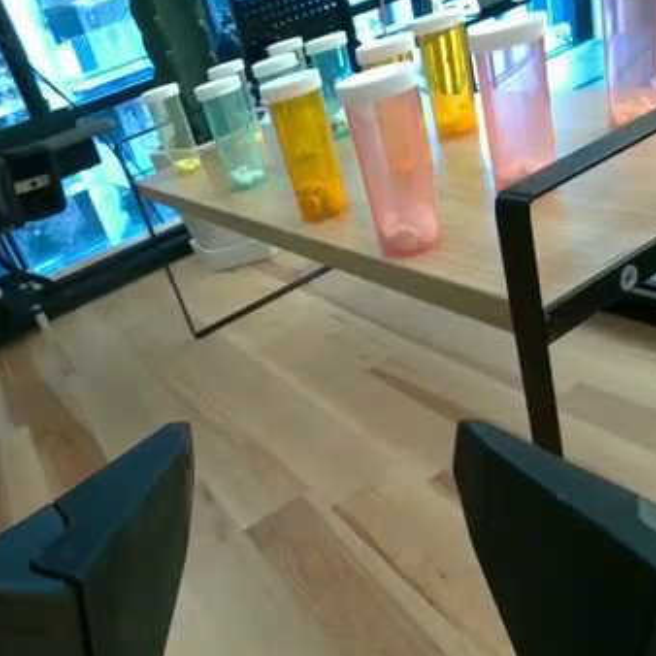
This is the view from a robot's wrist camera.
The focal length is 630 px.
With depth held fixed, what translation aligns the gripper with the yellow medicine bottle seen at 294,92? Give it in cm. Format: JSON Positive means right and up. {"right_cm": -0.3, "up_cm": 6.0}
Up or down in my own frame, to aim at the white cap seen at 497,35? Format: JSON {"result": "up"}
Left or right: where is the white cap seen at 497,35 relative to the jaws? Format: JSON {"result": "right"}
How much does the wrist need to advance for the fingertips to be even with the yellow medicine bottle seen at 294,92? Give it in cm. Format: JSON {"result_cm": 18.1}
